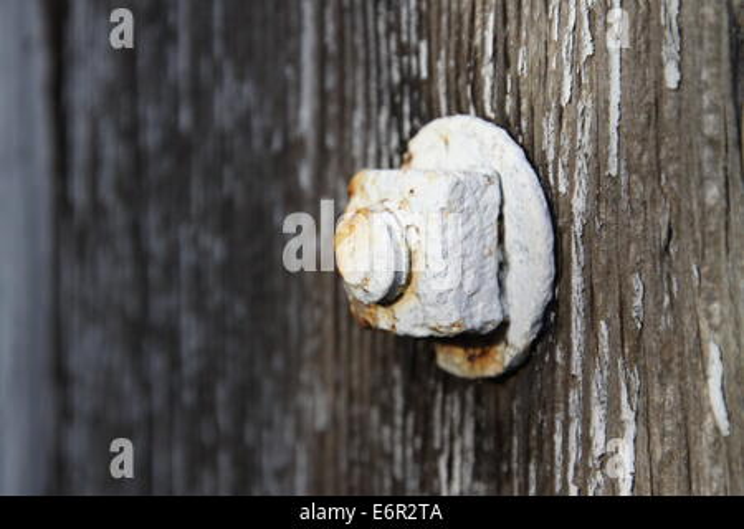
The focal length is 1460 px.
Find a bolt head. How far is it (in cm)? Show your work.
Pixel: (372, 255)
Edges: (364, 209), (381, 303)
Size in pixels = √((381 − 364)² + (303 − 209)²) = 96 px
True size ≈ 1.6 cm
Distance from the camera = focal length × true size / size in pixels = 1460 × 1.6 / 96 = 24.3 cm
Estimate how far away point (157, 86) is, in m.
0.339
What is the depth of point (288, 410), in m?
0.317
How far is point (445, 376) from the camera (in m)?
0.274
